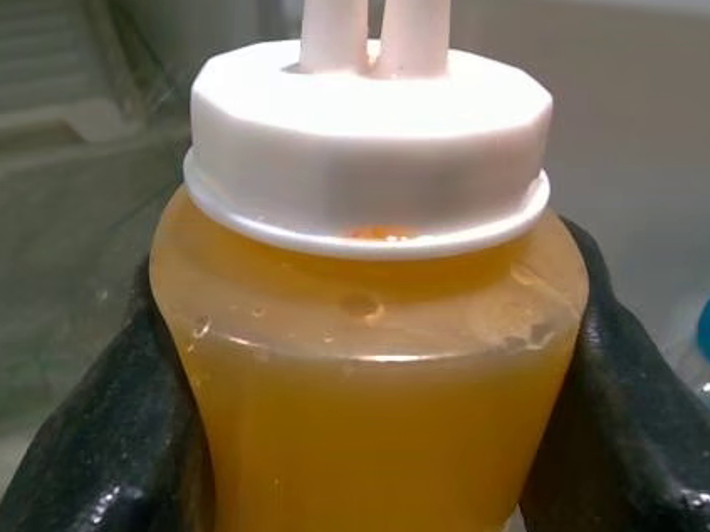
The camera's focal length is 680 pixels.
1. More than 10 centimeters between the camera and pixel x=360, y=527?
[a] No [b] Yes
a
2. how far is pixel x=435, y=54 from pixel x=360, y=527 in real life
Roughly is fine.
5 centimeters
3. does pixel x=603, y=380 sit further than 3 centimeters away from the lens
[a] No [b] Yes
b
